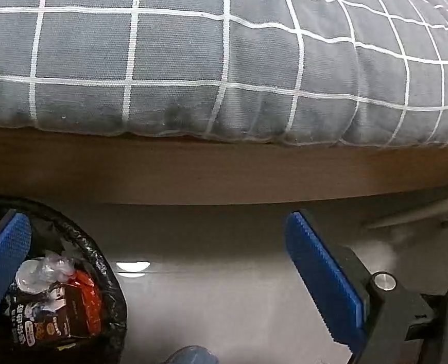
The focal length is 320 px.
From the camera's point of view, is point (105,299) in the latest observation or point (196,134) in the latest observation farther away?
Point (105,299) in the latest observation
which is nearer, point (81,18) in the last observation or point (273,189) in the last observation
Point (81,18) in the last observation
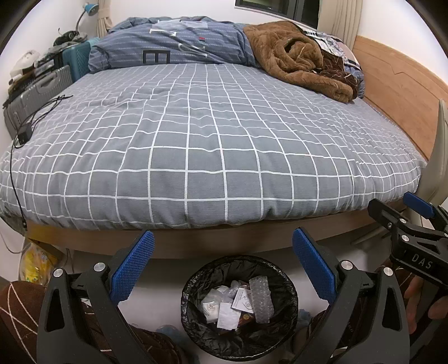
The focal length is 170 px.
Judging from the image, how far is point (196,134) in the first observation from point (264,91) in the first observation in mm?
48 millimetres
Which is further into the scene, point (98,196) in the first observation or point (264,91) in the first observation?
Point (98,196) in the first observation
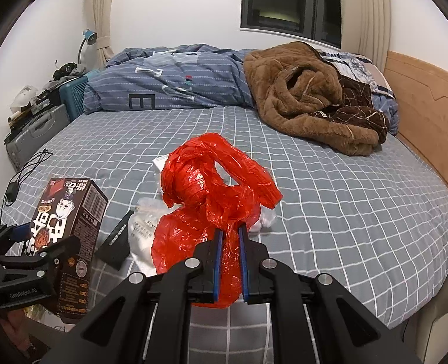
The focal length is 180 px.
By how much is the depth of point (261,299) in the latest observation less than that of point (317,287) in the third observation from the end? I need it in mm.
34 millimetres
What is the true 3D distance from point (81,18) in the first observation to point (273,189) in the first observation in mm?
277 millimetres
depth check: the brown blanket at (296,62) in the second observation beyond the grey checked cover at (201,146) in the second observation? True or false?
True
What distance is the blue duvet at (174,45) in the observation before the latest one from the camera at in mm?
654 millimetres
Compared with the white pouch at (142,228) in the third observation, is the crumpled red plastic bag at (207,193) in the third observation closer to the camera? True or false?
True
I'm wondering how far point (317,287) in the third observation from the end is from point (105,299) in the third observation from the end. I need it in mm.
293 millimetres
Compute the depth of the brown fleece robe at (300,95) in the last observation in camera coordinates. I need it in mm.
595 millimetres
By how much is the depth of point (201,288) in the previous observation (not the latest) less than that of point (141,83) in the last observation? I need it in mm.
338 millimetres
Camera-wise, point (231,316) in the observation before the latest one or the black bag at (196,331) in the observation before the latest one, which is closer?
The black bag at (196,331) in the observation before the latest one
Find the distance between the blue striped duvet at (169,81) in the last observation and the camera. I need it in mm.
725 millimetres
